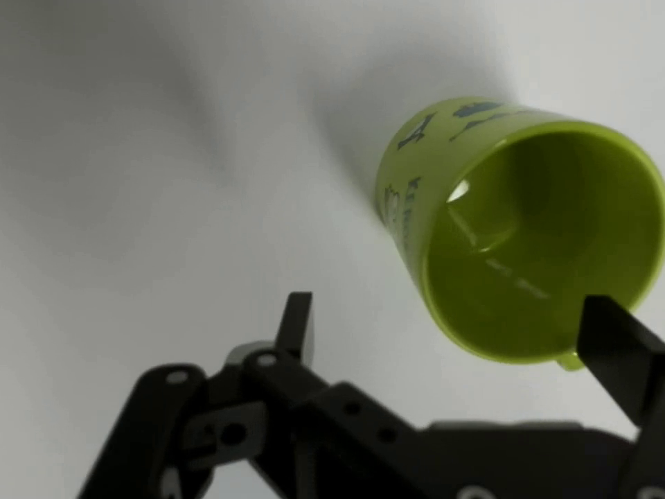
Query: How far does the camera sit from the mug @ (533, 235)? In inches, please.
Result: 9.0 inches
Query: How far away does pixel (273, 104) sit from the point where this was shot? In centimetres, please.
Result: 22.6 centimetres
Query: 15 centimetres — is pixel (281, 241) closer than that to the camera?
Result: no
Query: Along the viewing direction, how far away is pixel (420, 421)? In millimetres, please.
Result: 304 millimetres
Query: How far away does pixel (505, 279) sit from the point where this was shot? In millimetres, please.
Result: 224 millimetres
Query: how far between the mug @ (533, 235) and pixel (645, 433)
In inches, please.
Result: 6.2 inches
